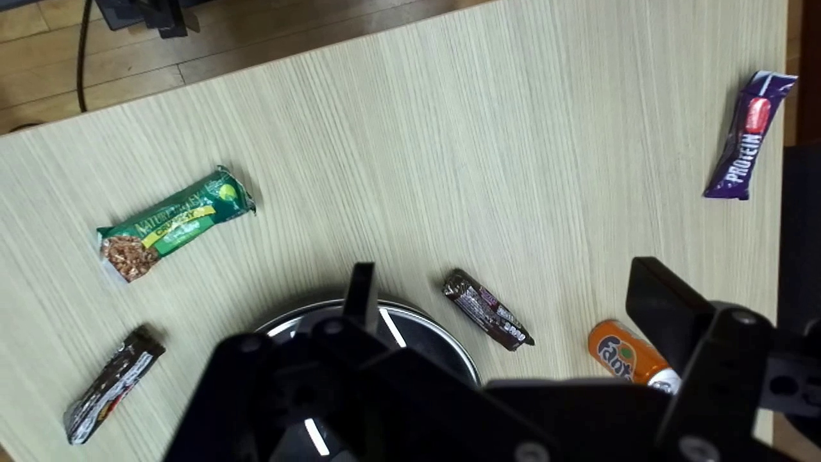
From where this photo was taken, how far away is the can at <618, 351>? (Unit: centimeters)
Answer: roughly 54.5 cm
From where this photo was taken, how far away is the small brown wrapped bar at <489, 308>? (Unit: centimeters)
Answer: roughly 51.3 cm
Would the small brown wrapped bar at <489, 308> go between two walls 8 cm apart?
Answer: yes
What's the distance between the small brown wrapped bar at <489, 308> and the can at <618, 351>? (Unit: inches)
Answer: roughly 6.6 in
